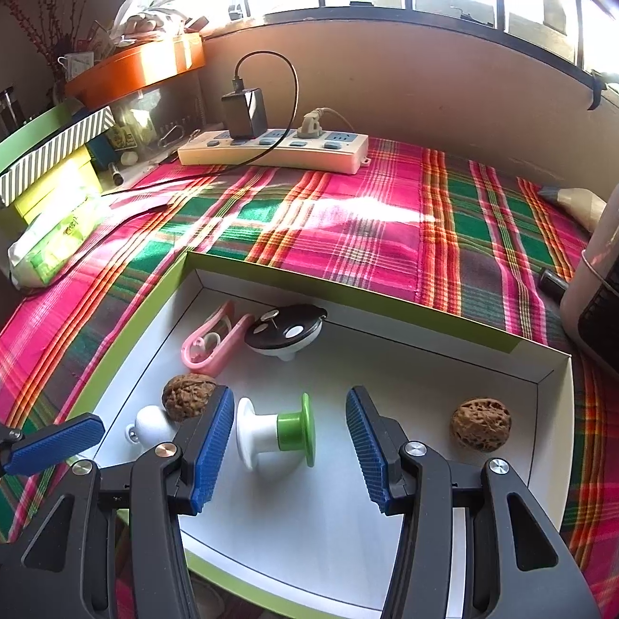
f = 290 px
Q: Can I get the width of the pink clip? A rough figure will do. Answer in a sentence.
A: To grasp the pink clip, the gripper must open about 24mm.
Q: Nearer to camera: the power strip, or the pink clip? Answer in a sentence.
A: Between the power strip and the pink clip, the one that comes first in depth is the pink clip.
Q: What's the camera's distance to the white shallow box at <293, 538>? A rough figure will do. Tell me briefly.
A: The depth of the white shallow box at <293, 538> is 107mm.
